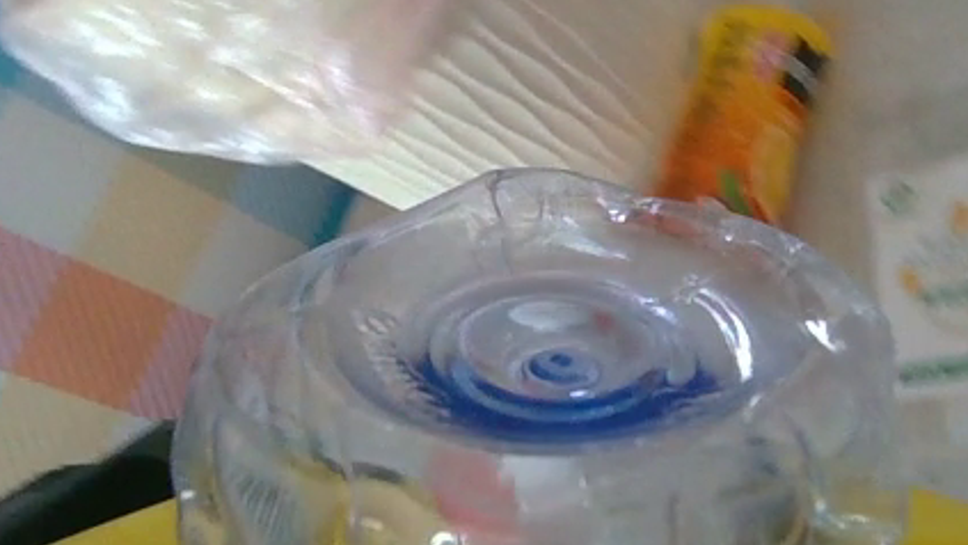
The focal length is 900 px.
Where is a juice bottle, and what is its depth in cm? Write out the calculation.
Pixel: (765, 56)
Endpoints: (700, 35), (821, 69)
Size in pixels = √((821 - 700)² + (69 - 35)²) = 126 px
Physical size ≈ 5.9 cm
Depth = focal length × physical size / size in pixels = 900 × 5.9 / 126 = 42.1 cm
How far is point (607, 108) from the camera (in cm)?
43.1
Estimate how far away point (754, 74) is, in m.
0.408
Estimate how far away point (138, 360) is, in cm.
67.6
